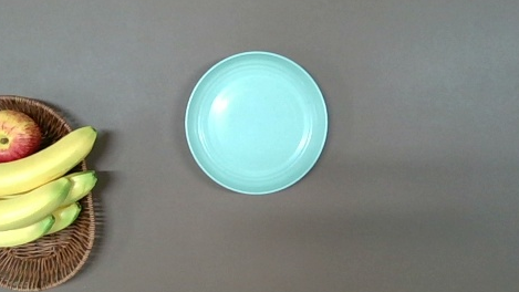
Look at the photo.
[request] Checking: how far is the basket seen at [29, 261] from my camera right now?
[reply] 63.7 centimeters
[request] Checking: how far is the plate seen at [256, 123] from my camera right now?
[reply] 61.9 centimeters
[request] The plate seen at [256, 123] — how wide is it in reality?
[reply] 20.0 centimeters
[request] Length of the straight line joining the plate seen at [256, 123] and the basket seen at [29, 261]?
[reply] 39.5 centimeters
